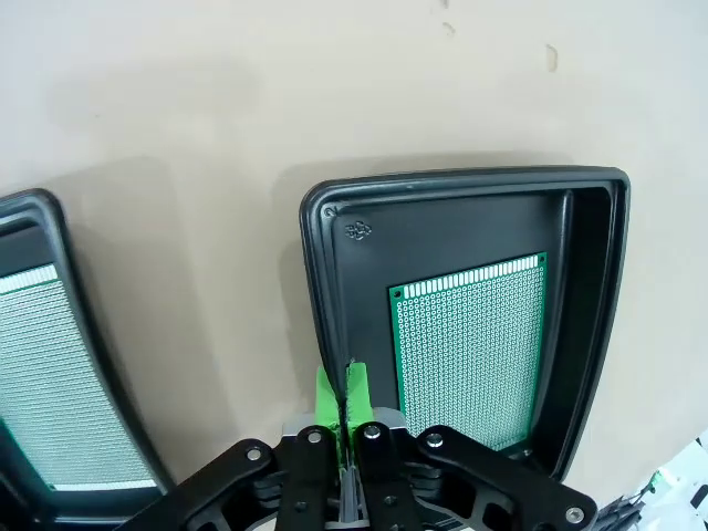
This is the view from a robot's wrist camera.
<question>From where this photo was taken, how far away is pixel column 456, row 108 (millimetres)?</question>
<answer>about 143 millimetres</answer>
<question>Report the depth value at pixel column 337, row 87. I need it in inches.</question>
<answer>about 5 inches</answer>
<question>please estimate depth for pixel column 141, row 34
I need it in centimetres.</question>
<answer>about 11 centimetres</answer>
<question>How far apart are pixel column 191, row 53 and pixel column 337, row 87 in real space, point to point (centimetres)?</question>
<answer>about 5 centimetres</answer>
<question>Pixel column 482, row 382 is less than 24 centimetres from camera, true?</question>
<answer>yes</answer>
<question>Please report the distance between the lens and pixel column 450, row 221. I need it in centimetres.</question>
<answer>about 15 centimetres</answer>
